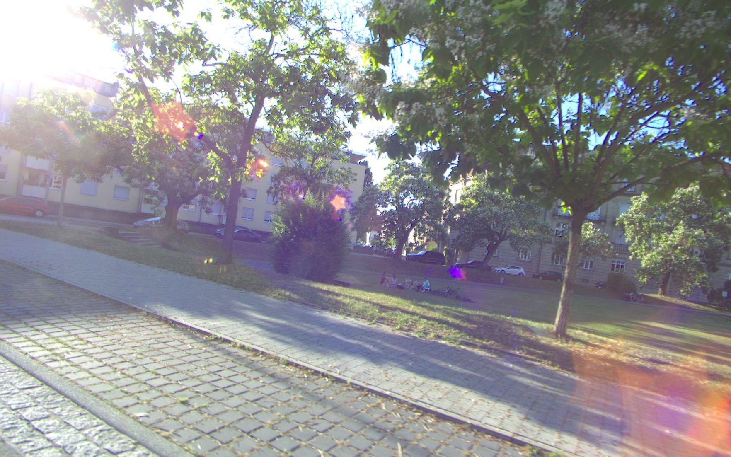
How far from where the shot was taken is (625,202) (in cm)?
6078

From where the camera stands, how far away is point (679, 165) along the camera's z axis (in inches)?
222

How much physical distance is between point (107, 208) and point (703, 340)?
182 feet

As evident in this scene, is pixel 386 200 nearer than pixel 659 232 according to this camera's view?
Yes

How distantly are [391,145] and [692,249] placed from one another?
45.4 metres

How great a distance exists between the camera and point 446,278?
39262 mm

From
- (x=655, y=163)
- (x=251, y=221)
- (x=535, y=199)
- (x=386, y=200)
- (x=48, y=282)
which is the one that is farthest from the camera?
(x=251, y=221)

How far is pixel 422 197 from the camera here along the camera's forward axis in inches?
1436

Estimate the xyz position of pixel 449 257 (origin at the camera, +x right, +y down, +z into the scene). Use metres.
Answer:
(12.57, 4.16, 60.87)

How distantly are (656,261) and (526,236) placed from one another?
1486 cm

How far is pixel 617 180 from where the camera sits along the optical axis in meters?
6.26

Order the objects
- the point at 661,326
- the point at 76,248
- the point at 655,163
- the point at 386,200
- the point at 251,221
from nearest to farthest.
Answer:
1. the point at 655,163
2. the point at 76,248
3. the point at 661,326
4. the point at 386,200
5. the point at 251,221

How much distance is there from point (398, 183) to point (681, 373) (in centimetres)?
3165

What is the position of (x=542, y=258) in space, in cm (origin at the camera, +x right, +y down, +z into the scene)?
(2717, 448, 6179)

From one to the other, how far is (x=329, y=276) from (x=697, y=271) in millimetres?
42320

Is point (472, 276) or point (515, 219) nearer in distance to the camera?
point (515, 219)

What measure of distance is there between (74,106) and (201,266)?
1140cm

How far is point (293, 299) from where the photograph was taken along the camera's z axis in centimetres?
844

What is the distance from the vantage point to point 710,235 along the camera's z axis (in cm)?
4135

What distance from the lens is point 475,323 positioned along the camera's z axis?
741cm

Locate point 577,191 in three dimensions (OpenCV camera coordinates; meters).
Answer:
(3.32, -0.56, 6.32)

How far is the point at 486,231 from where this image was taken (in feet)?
141

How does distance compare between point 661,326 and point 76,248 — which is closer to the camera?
point 76,248
